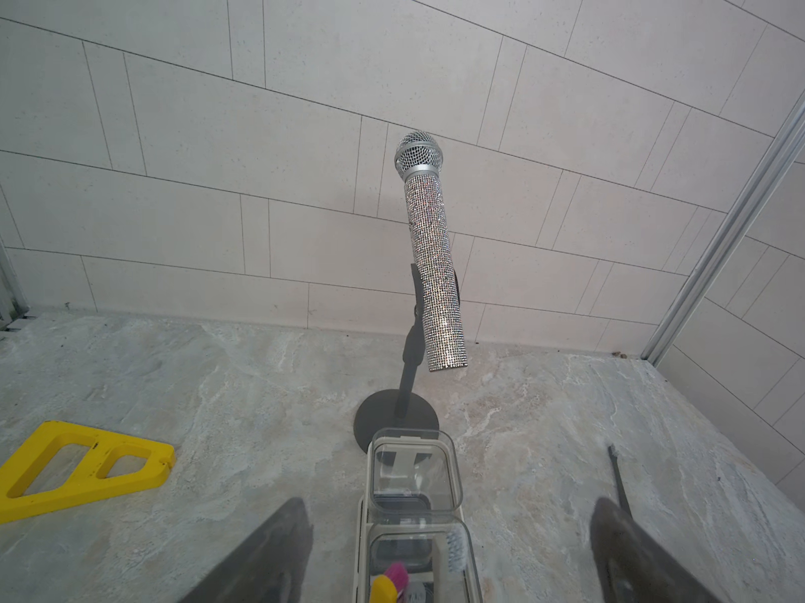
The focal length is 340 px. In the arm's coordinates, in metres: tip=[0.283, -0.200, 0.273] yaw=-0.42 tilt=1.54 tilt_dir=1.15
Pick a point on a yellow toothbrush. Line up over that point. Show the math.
Yellow toothbrush: pixel (390, 582)
Going straight down, the gripper lands: below the picture
Offset right in the picture ~ -0.007 m
Offset up in the picture ~ 0.018 m
Picture right, in the arm's axes = (cos(yaw), sin(yaw)) = (cos(-0.42), sin(-0.42)) = (0.913, -0.408)
Picture up, in the arm's axes = (-sin(yaw), cos(yaw)) = (0.408, 0.913)
Move = offset right * picture right + offset up * picture up = -0.007 * (0.913, -0.408) + 0.018 * (0.408, 0.913) = (0.001, 0.019) m
Target = tip + move = (0.283, -0.200) + (0.001, 0.019) = (0.284, -0.181) m
Length of the move = sqrt(0.001**2 + 0.019**2) = 0.019 m
Lined up before moving (within 0.02 m)? 0.019 < 0.02, so yes
